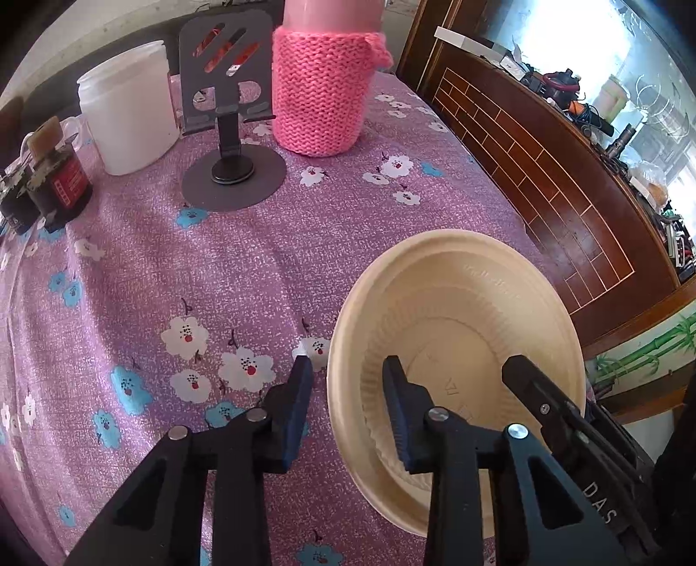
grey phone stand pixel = [231, 131]
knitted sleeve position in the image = [320, 92]
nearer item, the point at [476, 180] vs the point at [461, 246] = The point at [461, 246]
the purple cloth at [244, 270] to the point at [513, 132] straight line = 84.3 centimetres
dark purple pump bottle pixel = No dark purple pump bottle in this image
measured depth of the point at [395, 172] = 20.0 centimetres
